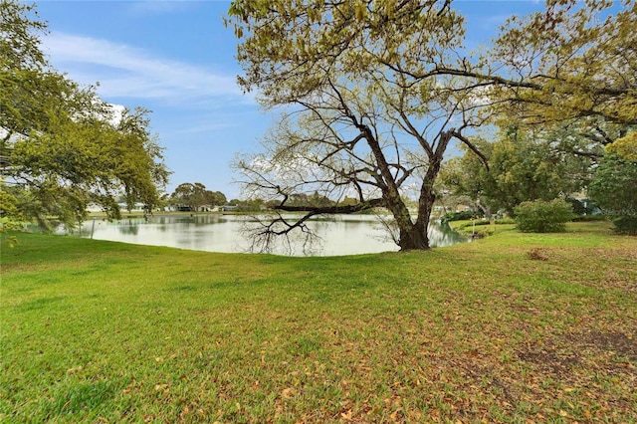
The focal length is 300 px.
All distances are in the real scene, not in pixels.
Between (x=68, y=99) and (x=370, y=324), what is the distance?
39.0 feet

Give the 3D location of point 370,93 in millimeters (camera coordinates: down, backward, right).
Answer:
(-3501, -8695, 1538)

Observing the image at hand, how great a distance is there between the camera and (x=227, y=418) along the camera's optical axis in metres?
2.11

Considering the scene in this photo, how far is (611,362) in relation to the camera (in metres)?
2.83

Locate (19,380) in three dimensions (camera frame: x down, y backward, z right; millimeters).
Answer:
(1424, -2494, -2525)

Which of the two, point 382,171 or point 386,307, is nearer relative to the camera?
point 386,307

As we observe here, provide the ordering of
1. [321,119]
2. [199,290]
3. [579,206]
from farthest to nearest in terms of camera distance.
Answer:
[579,206], [321,119], [199,290]

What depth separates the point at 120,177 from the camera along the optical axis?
31.2 feet

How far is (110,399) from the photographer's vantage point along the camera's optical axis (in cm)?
228

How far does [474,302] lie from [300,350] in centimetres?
292

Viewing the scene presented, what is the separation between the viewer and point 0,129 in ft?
28.2

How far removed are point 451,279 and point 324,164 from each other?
15.6ft

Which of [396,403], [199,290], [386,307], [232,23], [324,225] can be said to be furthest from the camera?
[324,225]

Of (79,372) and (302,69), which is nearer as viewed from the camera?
(79,372)

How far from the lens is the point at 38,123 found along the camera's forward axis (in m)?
7.83

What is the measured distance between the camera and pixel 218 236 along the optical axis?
1927cm

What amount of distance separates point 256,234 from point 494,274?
6.42 m

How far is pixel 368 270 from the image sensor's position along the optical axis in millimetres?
6676

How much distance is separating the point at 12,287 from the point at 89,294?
184cm

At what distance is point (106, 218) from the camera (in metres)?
12.6

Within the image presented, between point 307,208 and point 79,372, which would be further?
point 307,208

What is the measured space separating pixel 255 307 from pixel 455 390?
282 centimetres

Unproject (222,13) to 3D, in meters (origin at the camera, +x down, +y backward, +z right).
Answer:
(-2.58, -3.84, -1.25)
